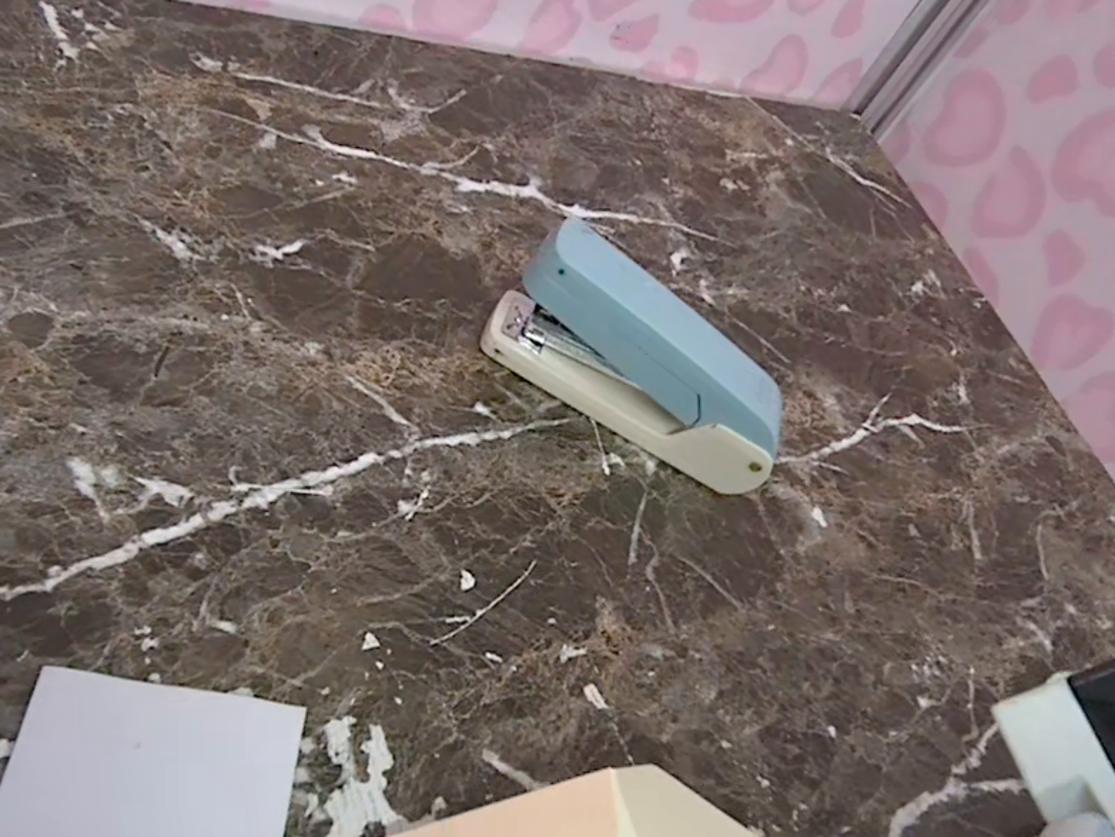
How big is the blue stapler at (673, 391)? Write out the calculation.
True span ≈ 14.7 cm
Edge pixels: (523, 277), (772, 467)
Span in pixels = sqrt((772 - 523)^2 + (467 - 277)^2) = 313 px
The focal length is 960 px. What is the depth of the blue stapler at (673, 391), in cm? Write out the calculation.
Distance from the camera = focal length * true span / span in pixels = 960 * 14.7 / 313 = 45.1 cm
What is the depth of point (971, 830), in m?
0.435
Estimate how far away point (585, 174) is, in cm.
58.8
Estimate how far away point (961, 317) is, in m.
0.686
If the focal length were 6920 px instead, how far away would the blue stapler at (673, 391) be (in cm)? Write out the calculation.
Distance from the camera = focal length * true span / span in pixels = 6920 * 14.7 / 313 = 325.0 cm
